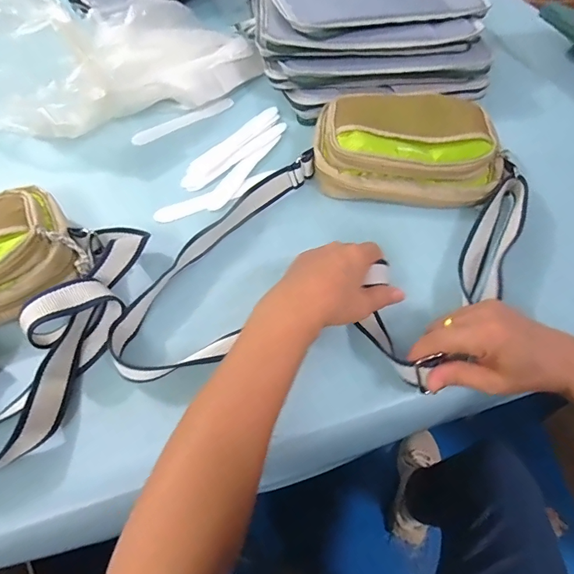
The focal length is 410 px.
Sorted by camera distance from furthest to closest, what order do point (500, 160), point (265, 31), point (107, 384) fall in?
point (265, 31) → point (500, 160) → point (107, 384)

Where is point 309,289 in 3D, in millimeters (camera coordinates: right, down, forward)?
(17, 2, 303)

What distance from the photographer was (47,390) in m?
0.349

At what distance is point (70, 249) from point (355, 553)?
0.834m

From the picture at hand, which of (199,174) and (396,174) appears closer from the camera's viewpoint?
(396,174)

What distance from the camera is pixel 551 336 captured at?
314 mm

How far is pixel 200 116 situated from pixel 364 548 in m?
0.909

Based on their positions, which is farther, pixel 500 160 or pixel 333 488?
pixel 333 488

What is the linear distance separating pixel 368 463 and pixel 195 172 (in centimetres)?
76.6

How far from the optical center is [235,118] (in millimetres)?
608

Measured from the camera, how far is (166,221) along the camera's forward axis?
19.04 inches

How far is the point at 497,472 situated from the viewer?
1.802ft

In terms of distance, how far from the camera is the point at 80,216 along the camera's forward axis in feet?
1.556

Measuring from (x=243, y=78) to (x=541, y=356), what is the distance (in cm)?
56.8

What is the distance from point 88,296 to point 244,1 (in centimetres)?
71.4

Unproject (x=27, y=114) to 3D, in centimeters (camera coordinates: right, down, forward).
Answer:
(-37.4, -24.8, 58.5)

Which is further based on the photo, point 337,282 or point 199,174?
point 199,174

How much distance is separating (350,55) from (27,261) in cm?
48.9

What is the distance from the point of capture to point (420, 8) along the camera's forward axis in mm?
587

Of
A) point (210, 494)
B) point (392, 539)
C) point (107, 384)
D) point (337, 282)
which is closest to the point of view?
point (210, 494)

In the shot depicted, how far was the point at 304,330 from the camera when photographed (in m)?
0.290

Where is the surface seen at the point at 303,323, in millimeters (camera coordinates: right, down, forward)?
(12, 26, 291)

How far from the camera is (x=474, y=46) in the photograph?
58.5cm
